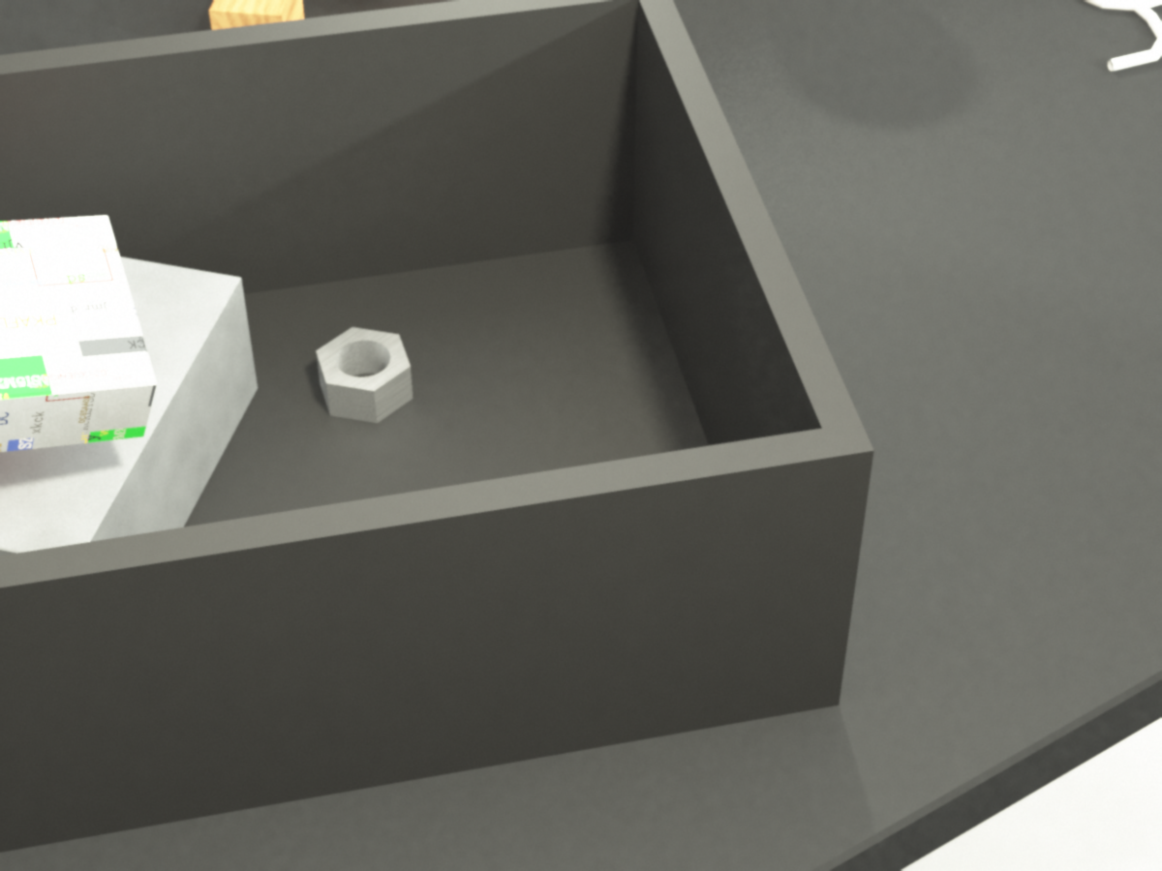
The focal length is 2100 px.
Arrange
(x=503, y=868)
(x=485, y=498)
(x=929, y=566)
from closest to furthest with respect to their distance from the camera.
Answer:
1. (x=485, y=498)
2. (x=503, y=868)
3. (x=929, y=566)

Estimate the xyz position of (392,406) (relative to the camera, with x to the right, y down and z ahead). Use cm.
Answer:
(-7.1, -1.1, 79.3)

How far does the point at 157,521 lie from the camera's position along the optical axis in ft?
2.385

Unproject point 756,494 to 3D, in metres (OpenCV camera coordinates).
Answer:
(0.052, 0.017, 0.618)

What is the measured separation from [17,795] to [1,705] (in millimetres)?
43

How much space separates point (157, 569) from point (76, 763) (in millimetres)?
87

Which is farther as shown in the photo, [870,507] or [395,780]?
[870,507]

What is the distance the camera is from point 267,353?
2.687 ft

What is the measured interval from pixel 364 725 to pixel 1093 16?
1.771ft

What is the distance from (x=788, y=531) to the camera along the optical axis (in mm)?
633

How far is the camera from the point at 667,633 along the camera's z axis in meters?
0.654

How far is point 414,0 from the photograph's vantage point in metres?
1.001

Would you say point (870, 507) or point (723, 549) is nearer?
point (723, 549)

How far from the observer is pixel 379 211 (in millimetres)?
830

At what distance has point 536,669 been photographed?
652mm

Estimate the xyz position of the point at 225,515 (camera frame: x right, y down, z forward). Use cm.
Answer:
(-12.8, 2.9, 75.7)

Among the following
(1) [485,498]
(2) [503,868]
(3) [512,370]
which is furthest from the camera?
(3) [512,370]

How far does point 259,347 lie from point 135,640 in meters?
0.236

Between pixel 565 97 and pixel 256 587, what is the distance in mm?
287

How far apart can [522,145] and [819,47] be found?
0.211 m

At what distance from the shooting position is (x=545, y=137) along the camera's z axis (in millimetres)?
822

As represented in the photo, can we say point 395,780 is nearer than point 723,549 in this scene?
No

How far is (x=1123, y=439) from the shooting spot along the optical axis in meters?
0.789
